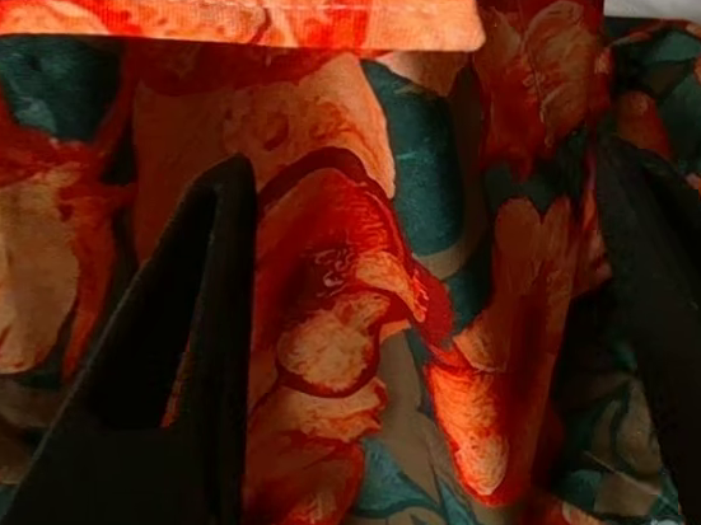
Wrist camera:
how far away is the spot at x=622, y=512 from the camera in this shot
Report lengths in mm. About 356 millimeters
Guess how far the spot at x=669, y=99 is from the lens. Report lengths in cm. About 44.3 centimeters
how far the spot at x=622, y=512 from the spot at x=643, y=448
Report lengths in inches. About 1.3 inches
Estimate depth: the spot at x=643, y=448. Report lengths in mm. About 374 millimeters
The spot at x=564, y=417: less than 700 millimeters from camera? Yes
